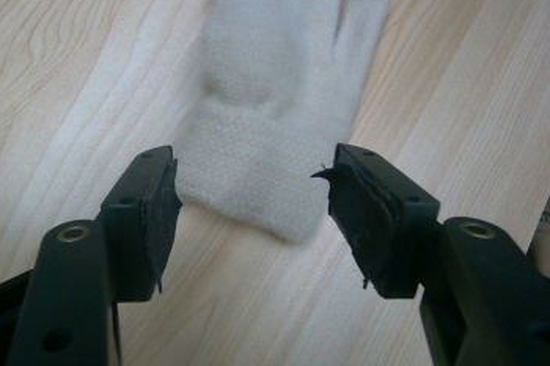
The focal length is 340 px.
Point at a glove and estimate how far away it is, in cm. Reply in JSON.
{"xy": [288, 51], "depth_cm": 16.4}
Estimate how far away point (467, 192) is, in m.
0.18
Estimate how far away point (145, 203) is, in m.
0.08
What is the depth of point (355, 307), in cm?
16.1
